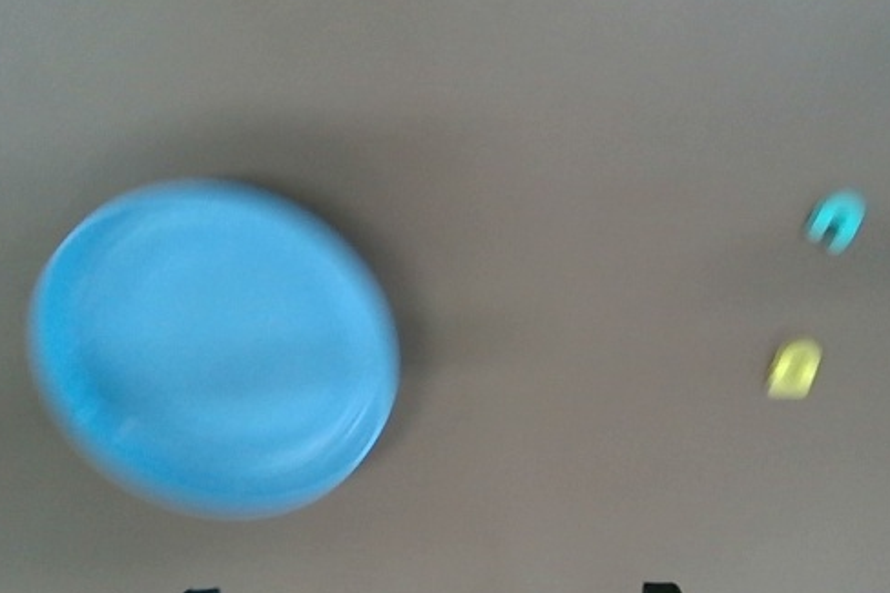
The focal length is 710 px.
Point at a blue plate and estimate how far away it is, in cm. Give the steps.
Position in the image: (214, 345)
Edges: (87, 219), (345, 477)
Size in the image = √((345 - 87)² + (477 - 219)²) = 365 px
Physical size ≈ 20.0 cm
Depth = focal length × physical size / size in the image = 710 × 20.0 / 365 = 38.9 cm
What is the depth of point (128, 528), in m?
0.47
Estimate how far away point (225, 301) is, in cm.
39.8
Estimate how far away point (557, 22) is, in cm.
34.3
